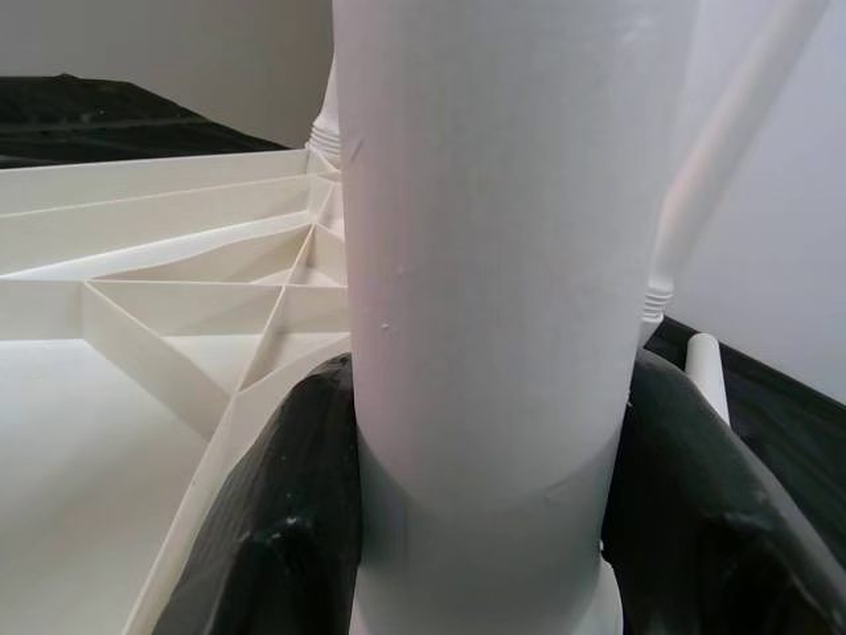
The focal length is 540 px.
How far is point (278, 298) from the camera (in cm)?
29.1
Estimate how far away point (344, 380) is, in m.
0.074
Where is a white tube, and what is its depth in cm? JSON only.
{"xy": [506, 122], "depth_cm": 5.1}
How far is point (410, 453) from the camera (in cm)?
6.3
